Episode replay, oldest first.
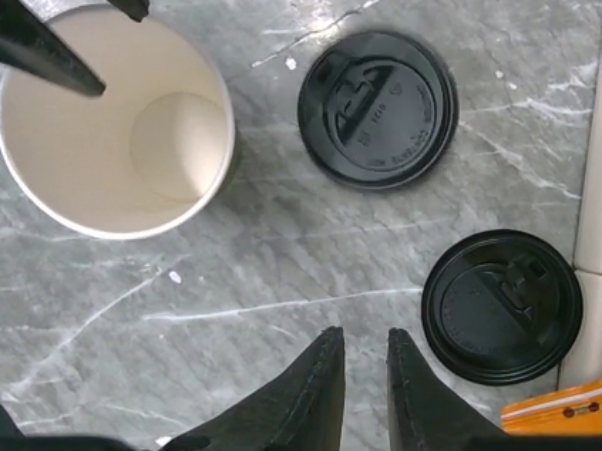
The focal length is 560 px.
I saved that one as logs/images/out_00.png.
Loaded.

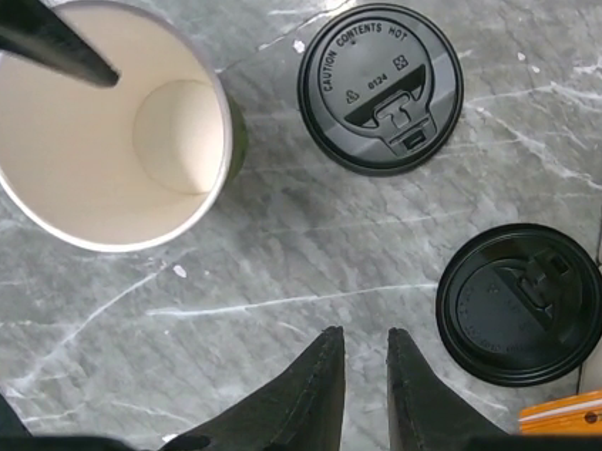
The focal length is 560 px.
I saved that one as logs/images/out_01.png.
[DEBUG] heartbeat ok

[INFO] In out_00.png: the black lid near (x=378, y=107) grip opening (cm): 8.6
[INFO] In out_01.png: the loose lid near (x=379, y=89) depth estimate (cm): 29.5
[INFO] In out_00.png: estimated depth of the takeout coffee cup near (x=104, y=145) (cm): 28.2
